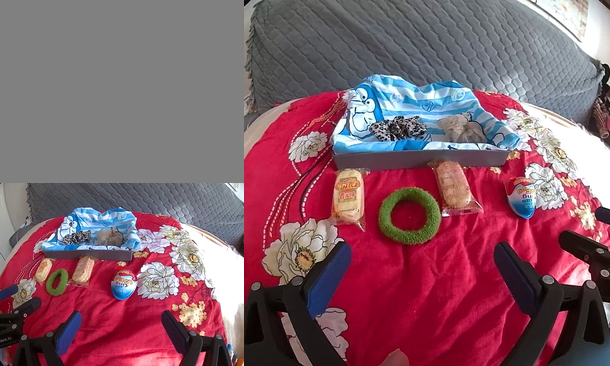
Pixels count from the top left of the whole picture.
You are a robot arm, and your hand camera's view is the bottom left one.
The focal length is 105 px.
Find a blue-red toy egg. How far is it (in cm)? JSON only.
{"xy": [124, 284], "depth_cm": 20.1}
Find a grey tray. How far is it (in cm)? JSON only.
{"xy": [109, 255], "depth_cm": 27.1}
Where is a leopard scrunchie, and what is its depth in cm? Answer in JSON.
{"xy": [77, 236], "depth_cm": 31.3}
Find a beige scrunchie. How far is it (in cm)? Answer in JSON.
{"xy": [108, 237], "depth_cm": 29.3}
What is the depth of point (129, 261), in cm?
27.7
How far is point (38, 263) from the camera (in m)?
0.286
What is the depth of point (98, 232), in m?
0.298
